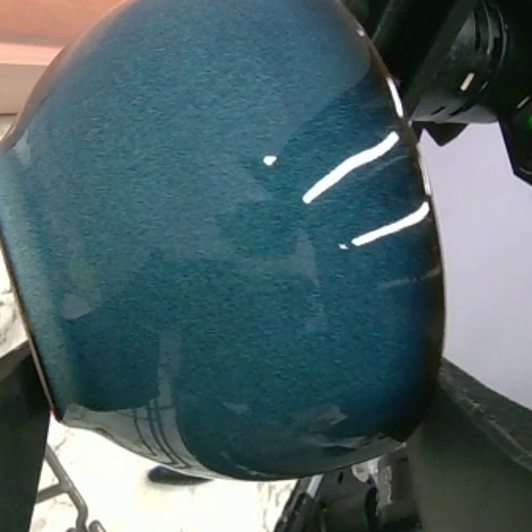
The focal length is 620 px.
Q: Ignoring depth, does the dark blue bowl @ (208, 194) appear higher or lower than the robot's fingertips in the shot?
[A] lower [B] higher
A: [B]
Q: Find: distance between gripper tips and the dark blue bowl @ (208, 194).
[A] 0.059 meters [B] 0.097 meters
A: [A]
